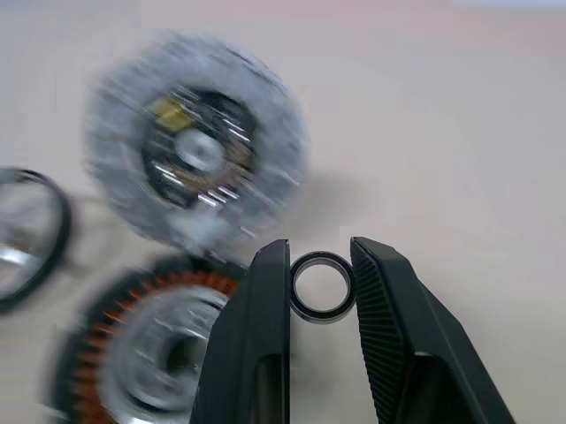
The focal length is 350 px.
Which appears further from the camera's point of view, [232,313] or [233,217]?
[233,217]

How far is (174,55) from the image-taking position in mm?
134

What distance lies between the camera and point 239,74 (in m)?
0.137

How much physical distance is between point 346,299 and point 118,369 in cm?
8.9

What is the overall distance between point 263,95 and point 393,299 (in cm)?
9.9

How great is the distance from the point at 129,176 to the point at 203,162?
31 mm

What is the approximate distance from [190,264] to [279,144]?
0.207ft

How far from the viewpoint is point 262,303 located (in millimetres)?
69

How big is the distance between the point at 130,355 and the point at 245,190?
0.078 meters

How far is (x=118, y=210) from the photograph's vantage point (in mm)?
147

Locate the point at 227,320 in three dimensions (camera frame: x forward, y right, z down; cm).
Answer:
(6.8, -1.0, 2.1)

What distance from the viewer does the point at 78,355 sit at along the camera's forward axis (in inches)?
5.16

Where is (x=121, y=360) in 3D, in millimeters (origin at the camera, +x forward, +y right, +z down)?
(129, -58, 55)

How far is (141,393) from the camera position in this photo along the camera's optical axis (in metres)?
0.122

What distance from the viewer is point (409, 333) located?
6.2 centimetres

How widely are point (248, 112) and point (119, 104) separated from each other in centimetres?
5.0

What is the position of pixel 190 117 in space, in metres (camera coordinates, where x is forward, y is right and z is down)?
(0.142, -0.036, -0.038)

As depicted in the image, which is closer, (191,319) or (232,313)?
(232,313)

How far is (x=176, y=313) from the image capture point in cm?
14.0

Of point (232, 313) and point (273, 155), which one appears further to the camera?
point (273, 155)

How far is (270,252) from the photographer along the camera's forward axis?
0.287 ft
